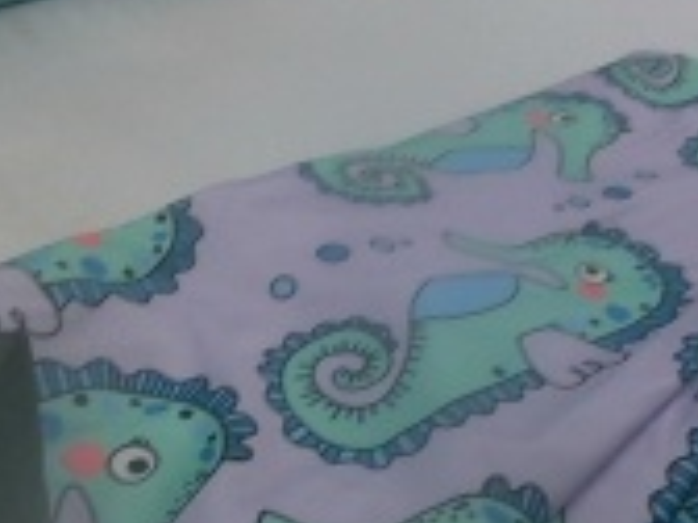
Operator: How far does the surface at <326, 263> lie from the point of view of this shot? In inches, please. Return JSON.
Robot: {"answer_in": 8.6}
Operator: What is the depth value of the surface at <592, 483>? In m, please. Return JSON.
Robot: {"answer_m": 0.168}
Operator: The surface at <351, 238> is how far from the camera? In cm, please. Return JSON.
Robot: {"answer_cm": 22.8}
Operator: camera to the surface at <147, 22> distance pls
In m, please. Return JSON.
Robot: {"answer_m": 0.399}
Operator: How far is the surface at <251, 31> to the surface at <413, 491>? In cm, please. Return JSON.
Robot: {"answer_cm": 27.5}
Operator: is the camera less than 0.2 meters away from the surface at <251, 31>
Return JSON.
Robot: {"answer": false}
